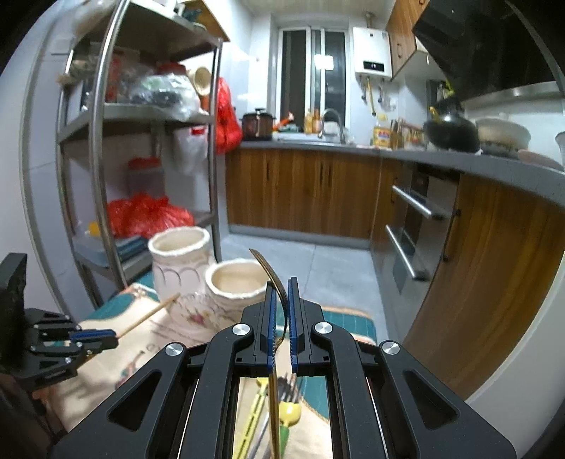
The z-distance from the camera to the spot at <220, 326> is 0.23 m.
distance from the spot at <387, 190> to the spot at <268, 107> is roughly 1.38 m
The depth of the spot at <374, 209> exceeds that of the spot at <140, 306> by 1.23 m.
A string stretched from the spot at <109, 161> to the spot at <365, 195> would measure 1.58 m.
Of the two, the spot at <268, 107> and the spot at <109, 161>, the one nearest the camera is the spot at <109, 161>.
The camera depth at the spot at <387, 190> is 1.23 m.
